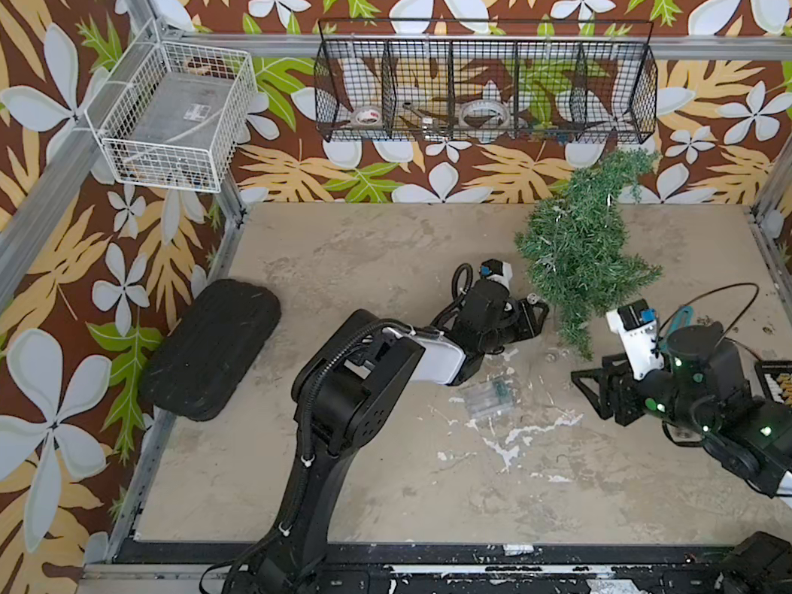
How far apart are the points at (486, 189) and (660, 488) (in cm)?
69.6
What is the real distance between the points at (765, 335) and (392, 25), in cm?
88.0
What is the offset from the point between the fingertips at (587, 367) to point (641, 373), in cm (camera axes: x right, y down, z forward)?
4.7, -1.0, -9.2
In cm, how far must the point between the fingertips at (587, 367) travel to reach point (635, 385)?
10.5
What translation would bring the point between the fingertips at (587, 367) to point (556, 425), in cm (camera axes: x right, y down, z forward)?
-2.1, 12.3, 14.3
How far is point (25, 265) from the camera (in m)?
0.63
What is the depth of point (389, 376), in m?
0.58
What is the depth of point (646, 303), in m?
0.69
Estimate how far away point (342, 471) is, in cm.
62.1
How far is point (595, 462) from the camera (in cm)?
88.5
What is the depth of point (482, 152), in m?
1.16
